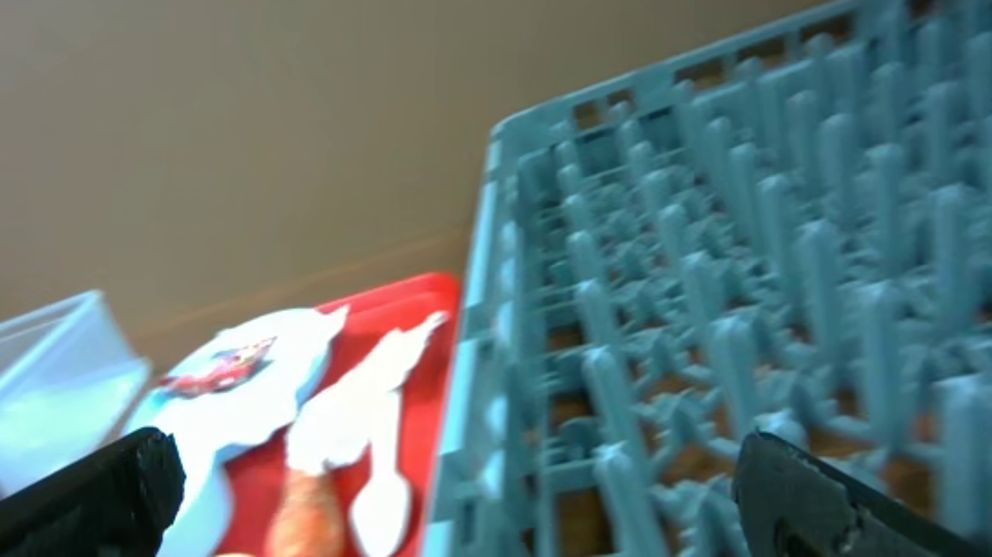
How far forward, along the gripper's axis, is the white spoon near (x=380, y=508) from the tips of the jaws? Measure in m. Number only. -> 0.166
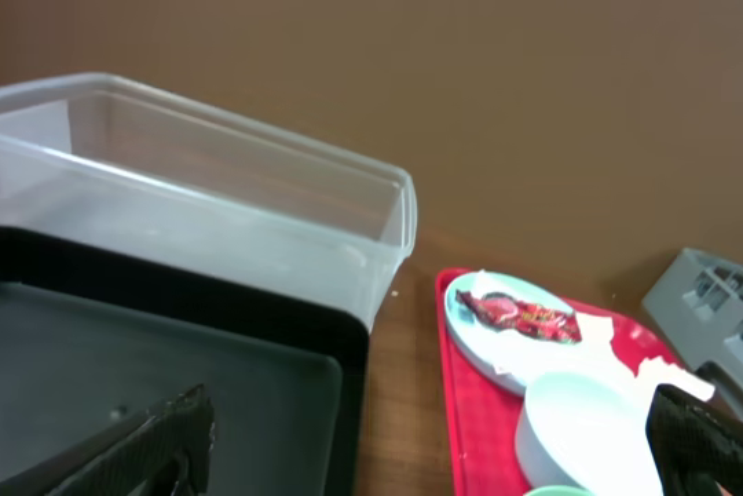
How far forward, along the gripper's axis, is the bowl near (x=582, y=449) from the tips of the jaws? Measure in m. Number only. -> 0.155
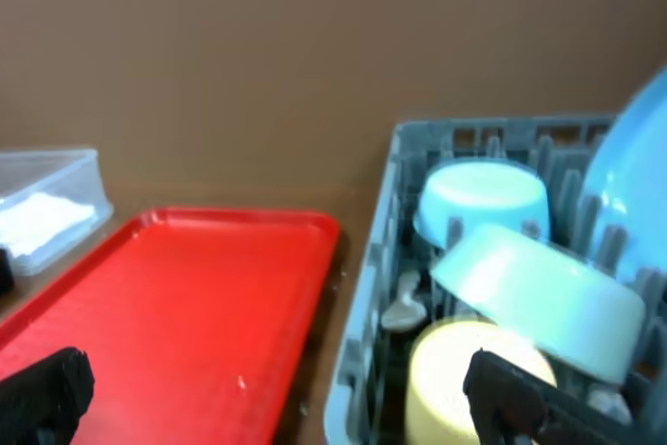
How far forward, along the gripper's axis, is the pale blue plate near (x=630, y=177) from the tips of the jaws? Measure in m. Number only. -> 0.272
